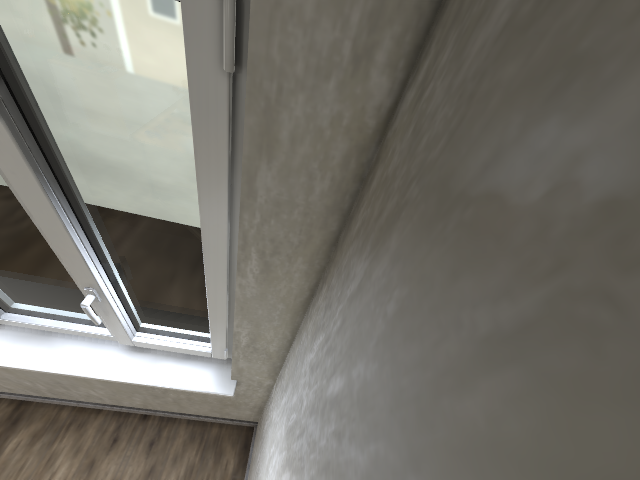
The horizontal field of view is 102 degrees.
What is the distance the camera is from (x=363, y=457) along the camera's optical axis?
0.22 meters

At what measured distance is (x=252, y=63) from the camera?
1.011 feet

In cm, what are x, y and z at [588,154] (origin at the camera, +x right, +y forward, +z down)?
(10.0, 9.7, -3.2)

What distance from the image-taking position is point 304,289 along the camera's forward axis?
0.63 metres

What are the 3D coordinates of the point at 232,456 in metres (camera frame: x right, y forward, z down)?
(-0.543, 1.617, 1.344)

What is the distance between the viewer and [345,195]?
1.415ft

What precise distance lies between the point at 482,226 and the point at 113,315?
114.3 centimetres

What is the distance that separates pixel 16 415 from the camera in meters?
1.50

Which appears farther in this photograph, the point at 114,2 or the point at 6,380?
the point at 114,2

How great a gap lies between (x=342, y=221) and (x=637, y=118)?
391mm

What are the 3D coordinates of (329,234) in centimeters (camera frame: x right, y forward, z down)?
(1.8, 49.5, -1.0)

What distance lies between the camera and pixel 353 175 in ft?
1.33

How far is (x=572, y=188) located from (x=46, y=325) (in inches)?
61.99

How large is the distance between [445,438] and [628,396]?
0.09 meters

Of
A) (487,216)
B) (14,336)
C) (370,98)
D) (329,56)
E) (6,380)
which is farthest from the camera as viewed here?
(6,380)

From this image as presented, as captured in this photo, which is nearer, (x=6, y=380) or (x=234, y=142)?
(x=234, y=142)

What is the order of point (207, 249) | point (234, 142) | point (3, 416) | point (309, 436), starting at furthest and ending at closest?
point (3, 416) → point (207, 249) → point (234, 142) → point (309, 436)

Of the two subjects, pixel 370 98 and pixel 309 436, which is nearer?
pixel 370 98

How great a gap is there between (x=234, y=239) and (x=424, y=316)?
0.55 metres

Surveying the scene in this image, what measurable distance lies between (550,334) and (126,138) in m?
2.92

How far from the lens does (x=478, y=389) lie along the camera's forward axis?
0.12 metres

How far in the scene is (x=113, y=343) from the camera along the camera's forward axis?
3.642ft

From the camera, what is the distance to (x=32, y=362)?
1.00m
